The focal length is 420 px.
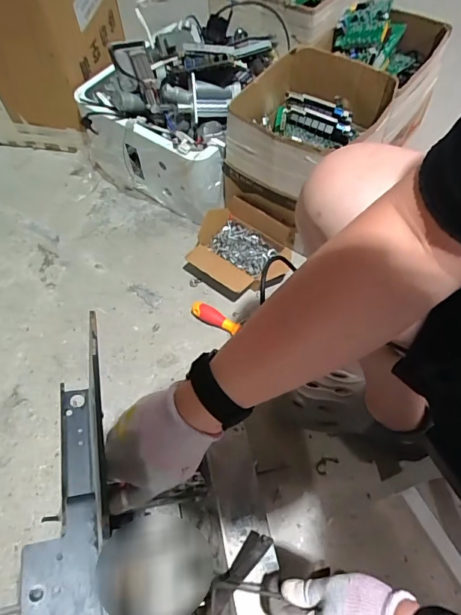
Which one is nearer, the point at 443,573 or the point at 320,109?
the point at 443,573

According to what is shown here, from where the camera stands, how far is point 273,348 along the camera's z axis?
0.351 m

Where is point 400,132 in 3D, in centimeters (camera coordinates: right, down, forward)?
(41.0, -42.0, 102.2)

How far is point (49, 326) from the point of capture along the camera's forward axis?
35.06 inches

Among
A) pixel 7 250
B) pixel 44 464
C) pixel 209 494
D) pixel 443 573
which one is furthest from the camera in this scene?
pixel 7 250

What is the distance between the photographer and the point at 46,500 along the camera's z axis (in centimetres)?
73.4

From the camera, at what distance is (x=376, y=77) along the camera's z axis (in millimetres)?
866

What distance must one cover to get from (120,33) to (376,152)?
0.948 m

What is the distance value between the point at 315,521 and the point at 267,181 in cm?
63.3

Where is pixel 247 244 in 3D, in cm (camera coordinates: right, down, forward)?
(3.9, -14.2, 96.3)

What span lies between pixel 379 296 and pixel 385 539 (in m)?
0.525

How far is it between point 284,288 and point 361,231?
0.080m

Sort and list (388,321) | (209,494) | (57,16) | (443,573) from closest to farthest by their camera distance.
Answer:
(388,321), (209,494), (443,573), (57,16)

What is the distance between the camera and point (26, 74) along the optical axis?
0.930 m

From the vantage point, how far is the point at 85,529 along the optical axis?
1.039ft

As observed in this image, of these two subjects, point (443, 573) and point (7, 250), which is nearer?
point (443, 573)

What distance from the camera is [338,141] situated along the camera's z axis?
878 millimetres

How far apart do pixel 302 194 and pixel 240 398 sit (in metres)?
0.220

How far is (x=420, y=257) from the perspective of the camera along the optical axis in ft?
1.079

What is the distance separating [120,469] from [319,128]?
75.9 centimetres

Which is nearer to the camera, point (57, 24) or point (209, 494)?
point (209, 494)

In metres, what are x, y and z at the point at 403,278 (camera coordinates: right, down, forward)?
(0.136, -0.023, 0.333)

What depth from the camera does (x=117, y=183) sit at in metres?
1.055
